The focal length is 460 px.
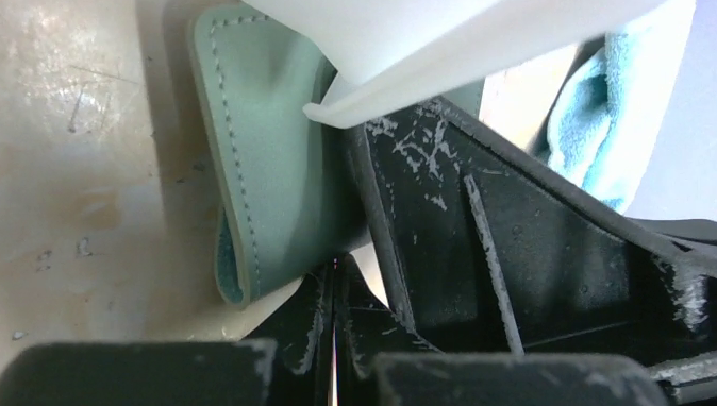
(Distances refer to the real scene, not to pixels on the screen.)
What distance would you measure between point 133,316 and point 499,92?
0.612ft

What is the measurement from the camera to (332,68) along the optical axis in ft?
0.346

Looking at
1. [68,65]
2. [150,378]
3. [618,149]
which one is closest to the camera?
[150,378]

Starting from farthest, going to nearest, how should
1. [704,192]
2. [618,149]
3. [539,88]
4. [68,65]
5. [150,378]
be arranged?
[704,192] → [618,149] → [539,88] → [68,65] → [150,378]

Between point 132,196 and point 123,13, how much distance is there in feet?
0.113

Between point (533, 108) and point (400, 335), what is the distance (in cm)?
22.1

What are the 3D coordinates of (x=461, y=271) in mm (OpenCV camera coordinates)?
(24, 16, 110)

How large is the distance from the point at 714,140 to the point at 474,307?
57.2 cm

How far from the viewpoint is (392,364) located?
35 millimetres

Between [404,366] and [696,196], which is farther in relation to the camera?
[696,196]

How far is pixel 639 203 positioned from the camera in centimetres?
59.2

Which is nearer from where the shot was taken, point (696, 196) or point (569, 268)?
point (569, 268)

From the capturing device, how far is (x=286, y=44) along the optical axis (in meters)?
0.095

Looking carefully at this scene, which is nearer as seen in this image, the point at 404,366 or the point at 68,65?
the point at 404,366

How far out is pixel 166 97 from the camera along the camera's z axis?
0.089 meters

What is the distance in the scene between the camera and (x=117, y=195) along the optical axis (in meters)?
0.087

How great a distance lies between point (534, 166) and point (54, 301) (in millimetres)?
105

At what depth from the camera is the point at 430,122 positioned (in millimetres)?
109

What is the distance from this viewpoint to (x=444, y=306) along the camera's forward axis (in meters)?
0.110

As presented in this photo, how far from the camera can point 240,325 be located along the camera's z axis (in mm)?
131

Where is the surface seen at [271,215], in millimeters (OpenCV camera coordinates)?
(-20, 3, 103)

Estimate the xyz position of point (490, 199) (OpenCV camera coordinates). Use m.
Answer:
(0.031, -0.001, 0.110)

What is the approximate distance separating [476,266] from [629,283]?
36 millimetres
